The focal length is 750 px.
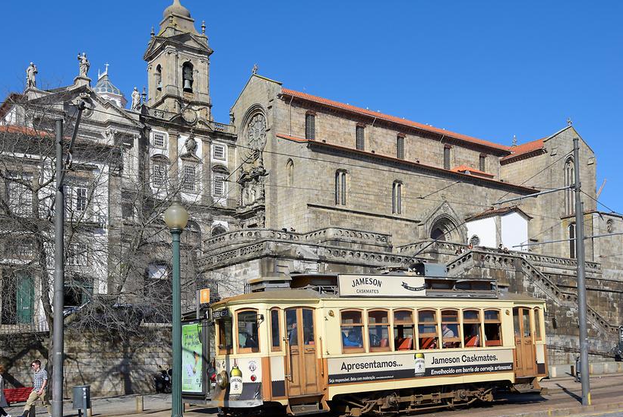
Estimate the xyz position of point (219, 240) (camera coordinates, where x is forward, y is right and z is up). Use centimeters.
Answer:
(3817, -463, -160)

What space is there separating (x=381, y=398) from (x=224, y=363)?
383 centimetres

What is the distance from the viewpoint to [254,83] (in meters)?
50.9

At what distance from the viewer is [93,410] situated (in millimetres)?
21609

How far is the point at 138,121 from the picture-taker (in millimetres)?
48373

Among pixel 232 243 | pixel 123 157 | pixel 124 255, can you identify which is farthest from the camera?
pixel 232 243

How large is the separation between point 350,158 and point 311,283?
28.3 metres

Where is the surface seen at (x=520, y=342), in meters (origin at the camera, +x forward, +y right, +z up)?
(20.09, 5.58, -3.59)

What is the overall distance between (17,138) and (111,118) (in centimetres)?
2347

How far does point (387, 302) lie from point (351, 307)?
1064 millimetres

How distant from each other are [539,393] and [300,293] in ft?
31.3

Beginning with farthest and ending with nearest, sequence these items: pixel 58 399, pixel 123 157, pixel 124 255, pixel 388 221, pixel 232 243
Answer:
pixel 388 221 → pixel 232 243 → pixel 123 157 → pixel 124 255 → pixel 58 399

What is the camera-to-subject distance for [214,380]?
57.1ft

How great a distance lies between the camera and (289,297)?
16.4 meters

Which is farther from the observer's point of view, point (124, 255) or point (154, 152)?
point (154, 152)

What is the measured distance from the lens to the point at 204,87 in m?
55.0

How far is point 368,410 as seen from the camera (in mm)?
17292

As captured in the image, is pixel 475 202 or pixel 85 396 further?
pixel 475 202

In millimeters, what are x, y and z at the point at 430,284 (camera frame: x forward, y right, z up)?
(18996, 3002, -1928)

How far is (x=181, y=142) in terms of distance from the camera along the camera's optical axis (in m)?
52.2

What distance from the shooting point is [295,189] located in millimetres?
44113

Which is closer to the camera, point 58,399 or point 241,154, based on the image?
point 58,399

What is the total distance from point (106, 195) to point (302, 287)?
14.5 m
